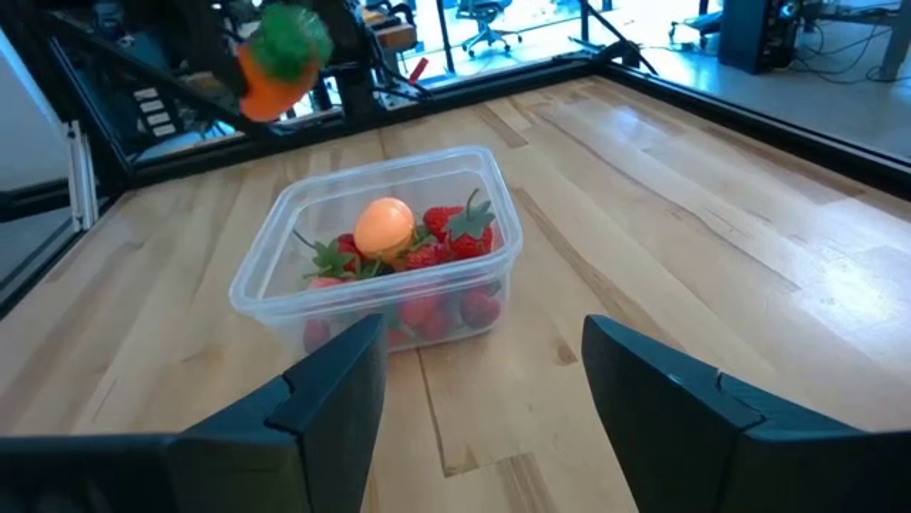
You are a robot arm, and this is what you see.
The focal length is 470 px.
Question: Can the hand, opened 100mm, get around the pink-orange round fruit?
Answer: Yep

